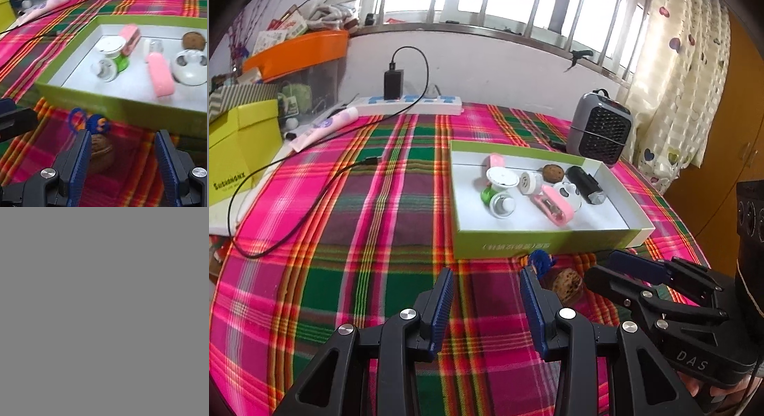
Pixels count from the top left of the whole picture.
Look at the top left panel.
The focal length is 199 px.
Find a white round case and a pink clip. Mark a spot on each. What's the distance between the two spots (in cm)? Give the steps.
White round case: at (192, 68), depth ≈ 18.8 cm
Pink clip: at (160, 75), depth ≈ 18.1 cm
Gap in the image plane ≈ 3.5 cm
Depth gap = 18.8 - 18.1 = 0.7 cm
Distance = √(gap in the image plane² + depth gap²) = √(3.5² + 0.7²) = 3.6 cm
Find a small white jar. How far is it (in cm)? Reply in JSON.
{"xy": [104, 70], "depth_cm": 21.3}
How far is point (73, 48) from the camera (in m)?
0.24
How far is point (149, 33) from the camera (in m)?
0.27
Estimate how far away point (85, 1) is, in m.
0.45
